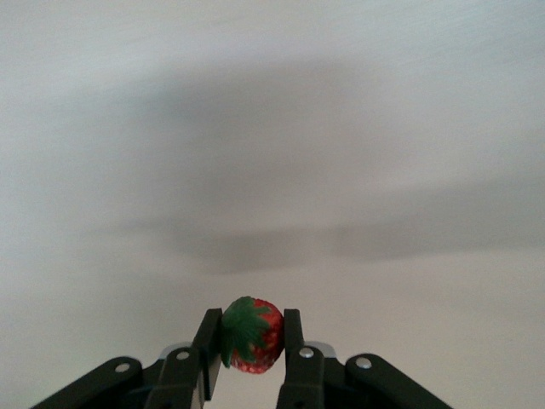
Which object, the spot at pixel (434, 313) or the spot at pixel (71, 43), has more distance to the camera?
The spot at pixel (434, 313).
Checking: how far is the spot at pixel (323, 59) from my camera right now, in inches?
About 7.0 inches.
The spot at pixel (22, 70) to the spot at pixel (185, 274), how far, in inches?
About 6.8 inches.
